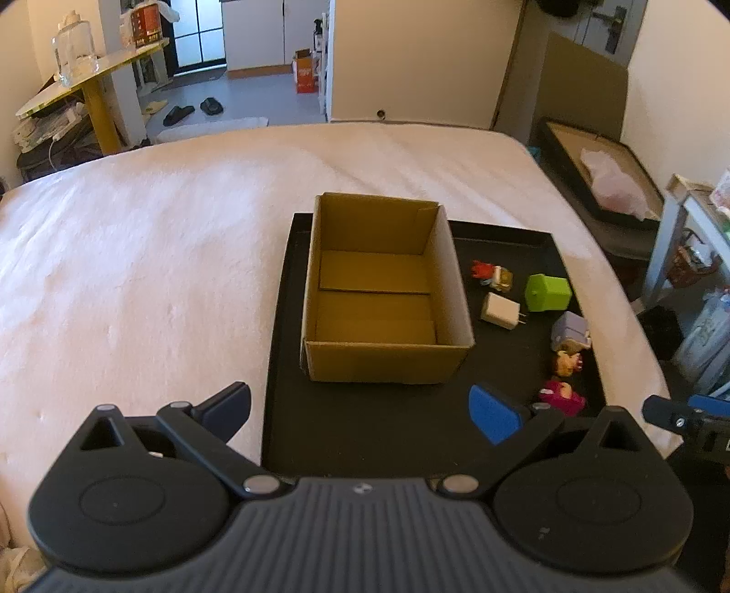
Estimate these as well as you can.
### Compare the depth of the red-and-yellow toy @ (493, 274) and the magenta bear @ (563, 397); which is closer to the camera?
magenta bear

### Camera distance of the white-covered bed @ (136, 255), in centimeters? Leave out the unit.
43.0

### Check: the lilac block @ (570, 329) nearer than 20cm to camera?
No

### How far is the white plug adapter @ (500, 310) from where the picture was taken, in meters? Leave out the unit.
0.388

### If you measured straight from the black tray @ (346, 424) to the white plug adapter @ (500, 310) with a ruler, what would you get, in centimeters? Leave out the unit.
22.5

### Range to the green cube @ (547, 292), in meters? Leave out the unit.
0.378

